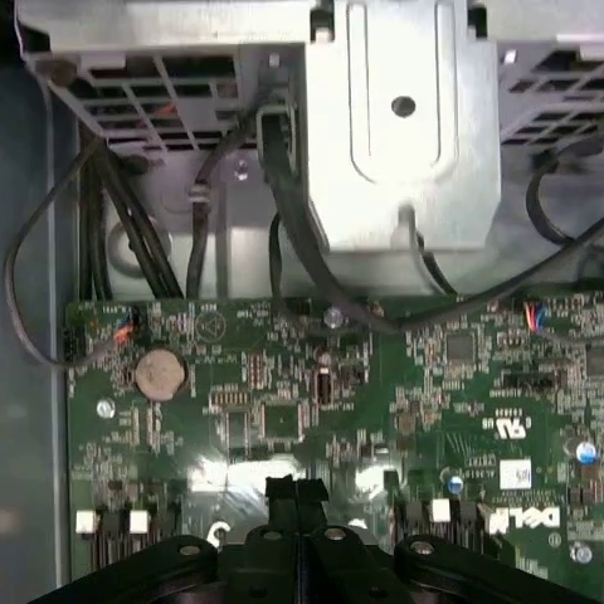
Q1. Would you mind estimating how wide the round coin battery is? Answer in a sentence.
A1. The true width of the round coin battery is 22 millimeters.

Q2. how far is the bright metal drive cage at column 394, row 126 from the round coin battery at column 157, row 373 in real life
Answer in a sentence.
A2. The real-world distance between the round coin battery and the bright metal drive cage is approximately 130 millimeters.

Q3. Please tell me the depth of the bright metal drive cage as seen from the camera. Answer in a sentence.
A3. The camera is separated from the bright metal drive cage by 124 millimeters.

